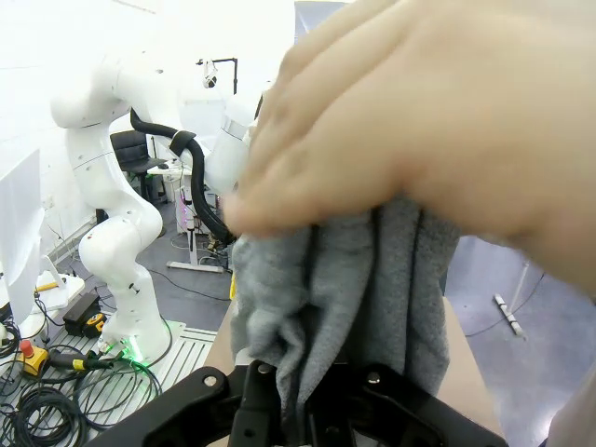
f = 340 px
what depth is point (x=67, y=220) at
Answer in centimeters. 272.2 centimeters
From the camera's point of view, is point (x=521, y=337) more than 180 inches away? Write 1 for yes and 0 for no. 0
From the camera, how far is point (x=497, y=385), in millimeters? 1563 millimeters
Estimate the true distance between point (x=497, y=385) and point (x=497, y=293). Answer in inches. 42.4 inches
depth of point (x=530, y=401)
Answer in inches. 55.5 inches
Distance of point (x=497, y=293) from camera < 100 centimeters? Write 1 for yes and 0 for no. 0
